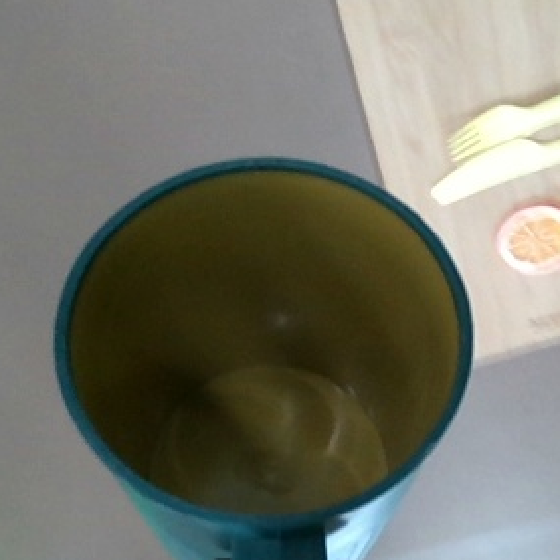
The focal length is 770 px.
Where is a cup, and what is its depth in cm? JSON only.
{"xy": [262, 341], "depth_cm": 20.0}
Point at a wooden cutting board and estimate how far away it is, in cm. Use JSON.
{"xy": [503, 10], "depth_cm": 46.0}
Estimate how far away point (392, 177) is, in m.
0.527
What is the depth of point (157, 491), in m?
0.126
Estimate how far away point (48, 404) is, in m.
0.643
